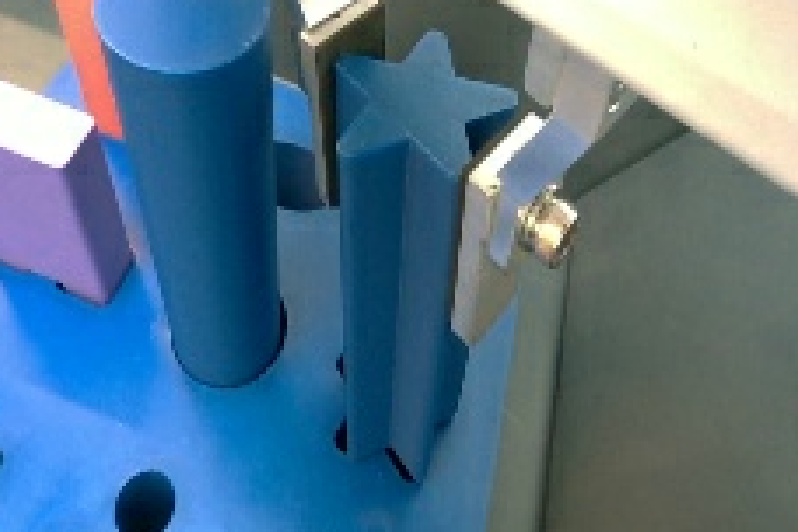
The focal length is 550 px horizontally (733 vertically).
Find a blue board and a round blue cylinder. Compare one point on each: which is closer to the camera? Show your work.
Blue board: at (78, 400), depth ≈ 19.0 cm
Round blue cylinder: at (183, 26), depth ≈ 12.5 cm
Depths: 12.5 < 19.0
Closer to the camera: round blue cylinder
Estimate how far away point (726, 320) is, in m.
0.226
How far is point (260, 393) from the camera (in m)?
0.200
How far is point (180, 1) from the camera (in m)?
0.129
